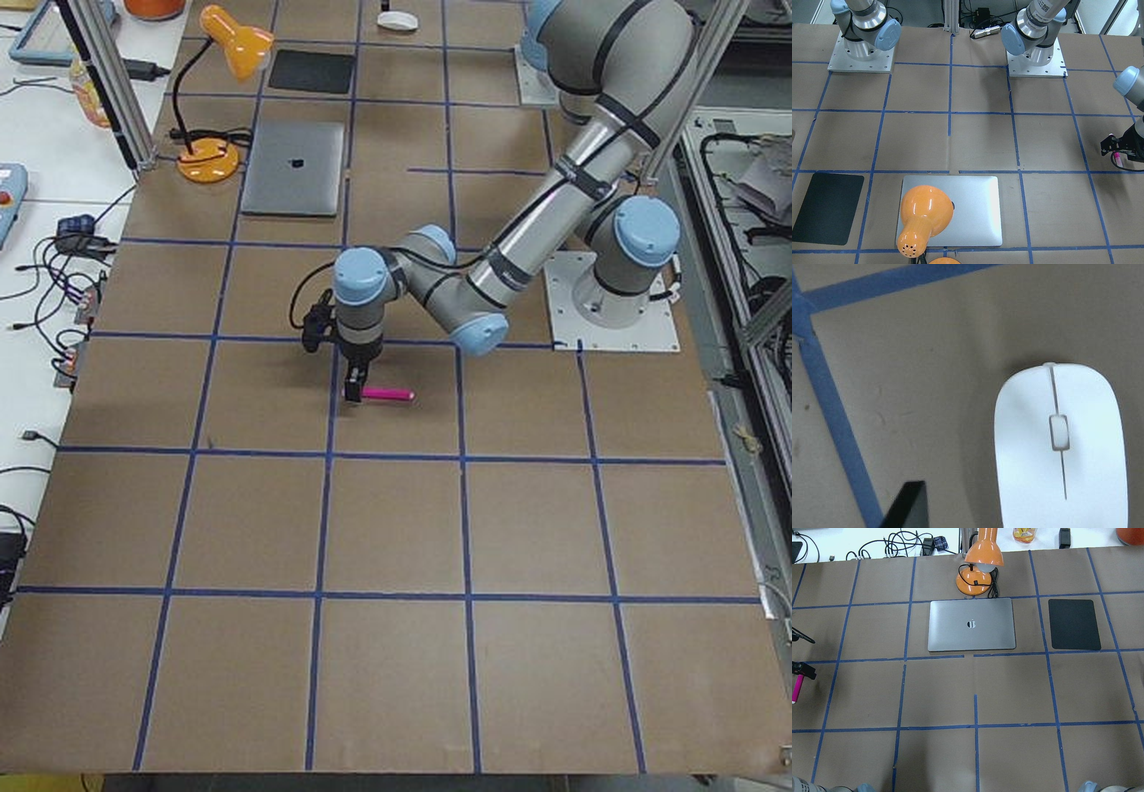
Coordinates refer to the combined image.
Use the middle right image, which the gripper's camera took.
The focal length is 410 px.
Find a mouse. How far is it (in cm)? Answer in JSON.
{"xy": [1059, 471], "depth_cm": 18.7}
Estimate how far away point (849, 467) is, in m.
0.200
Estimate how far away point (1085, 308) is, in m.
0.193
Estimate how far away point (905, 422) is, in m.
0.198
